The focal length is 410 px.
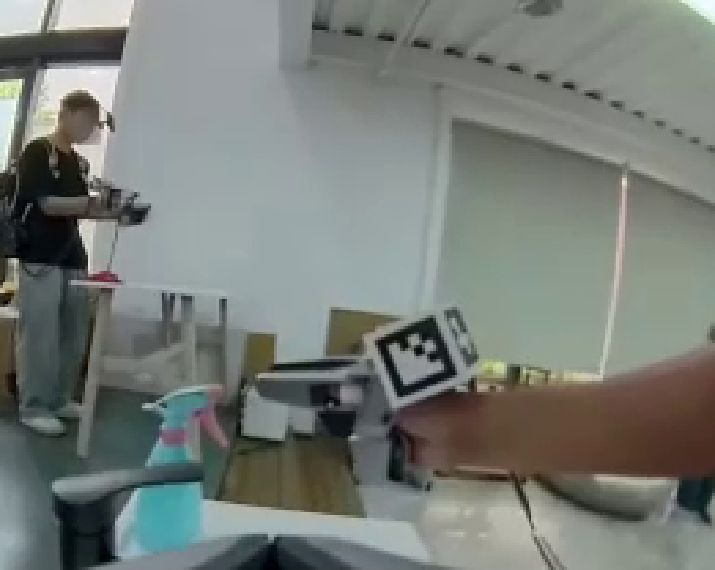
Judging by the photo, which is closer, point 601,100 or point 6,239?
point 6,239

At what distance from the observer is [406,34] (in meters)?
2.644

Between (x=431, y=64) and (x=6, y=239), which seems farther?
(x=431, y=64)

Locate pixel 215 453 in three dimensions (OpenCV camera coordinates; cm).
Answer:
(-67.3, 82.5, 181.7)

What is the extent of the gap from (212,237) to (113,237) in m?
0.711

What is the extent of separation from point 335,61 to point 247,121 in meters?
0.767

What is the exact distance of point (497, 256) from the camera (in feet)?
10.510

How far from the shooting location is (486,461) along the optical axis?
34.2 cm

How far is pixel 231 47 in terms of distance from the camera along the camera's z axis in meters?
2.721

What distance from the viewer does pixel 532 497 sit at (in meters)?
2.544

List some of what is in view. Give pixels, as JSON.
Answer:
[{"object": "bottle", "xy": [168, 522]}]

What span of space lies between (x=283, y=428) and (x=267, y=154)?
1.830 m

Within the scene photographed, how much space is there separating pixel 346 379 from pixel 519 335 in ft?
10.444

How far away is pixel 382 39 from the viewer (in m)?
2.838

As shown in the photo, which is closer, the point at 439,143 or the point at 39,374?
the point at 39,374

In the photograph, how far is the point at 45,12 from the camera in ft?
8.691

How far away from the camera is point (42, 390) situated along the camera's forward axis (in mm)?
1507

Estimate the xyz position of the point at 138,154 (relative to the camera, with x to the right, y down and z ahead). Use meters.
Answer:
(-1.494, -0.957, 2.589)
